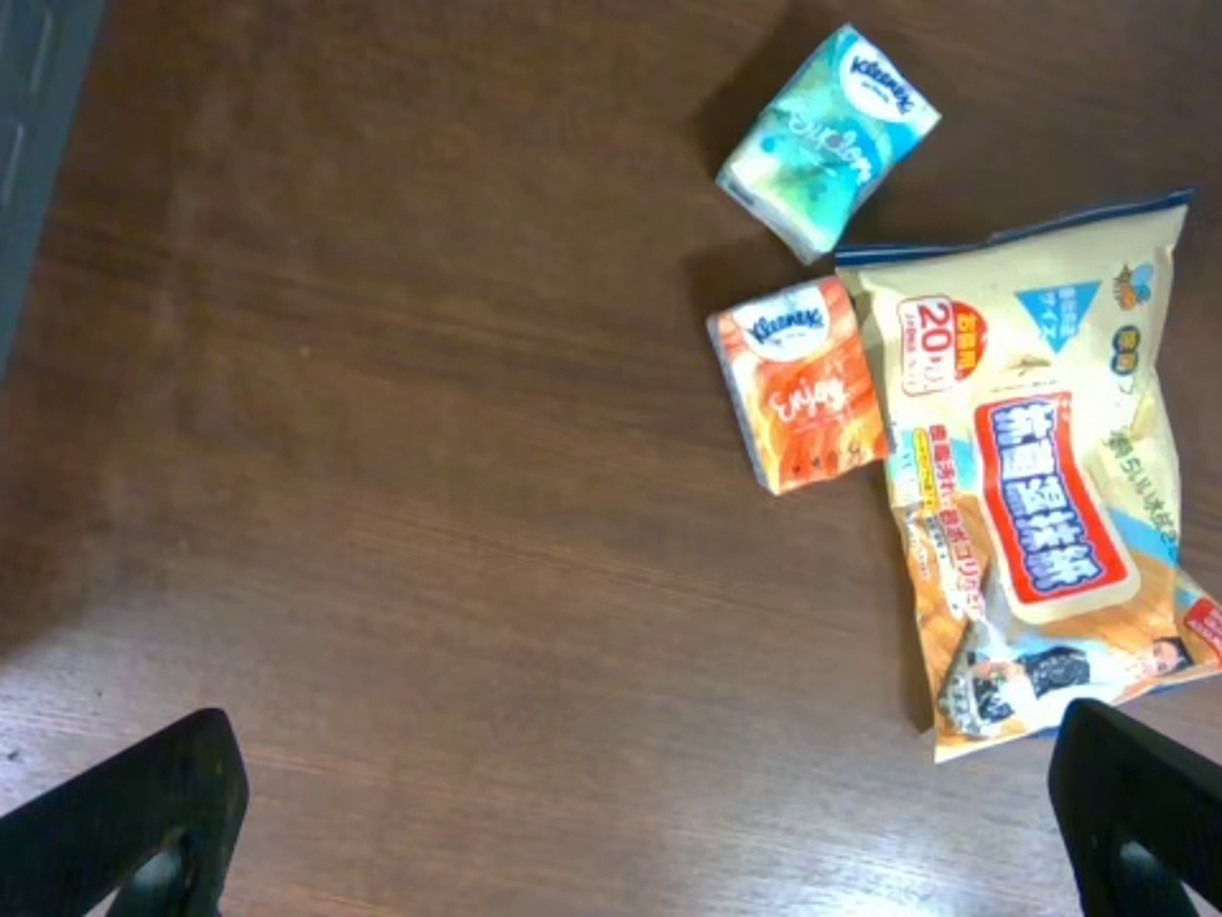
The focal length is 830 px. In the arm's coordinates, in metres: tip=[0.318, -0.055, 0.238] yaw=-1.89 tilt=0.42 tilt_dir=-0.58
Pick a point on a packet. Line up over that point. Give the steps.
Packet: pixel (846, 118)
Spot straight below the gripper: (583, 509)
Offset right in the image ≈ 0.099 m
Offset up in the image ≈ 0.153 m
Image right, in the arm's axes = (cos(yaw), sin(yaw)) = (cos(-1.89), sin(-1.89)) = (-0.314, -0.949)
Image up, in the arm's axes = (-sin(yaw), cos(yaw)) = (0.949, -0.314)
Move = offset right × image right + offset up × image up = 0.099 × (-0.314, -0.949) + 0.153 × (0.949, -0.314) = (0.114, -0.142) m
Goal = tip + move = (0.318, -0.055) + (0.114, -0.142) = (0.432, -0.197) m
Distance to move = √(0.114² + (-0.142)²) = 0.182 m
Lined up to begin with (within 0.02 m)? 0.182 ≥ 0.02, so no
